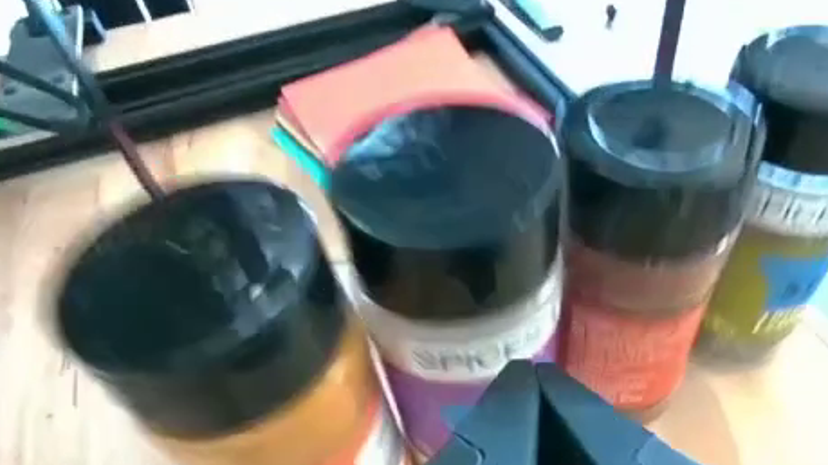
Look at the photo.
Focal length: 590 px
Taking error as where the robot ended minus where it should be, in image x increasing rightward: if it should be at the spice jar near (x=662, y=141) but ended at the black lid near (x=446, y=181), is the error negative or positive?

negative

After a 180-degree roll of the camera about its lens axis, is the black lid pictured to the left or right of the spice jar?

right

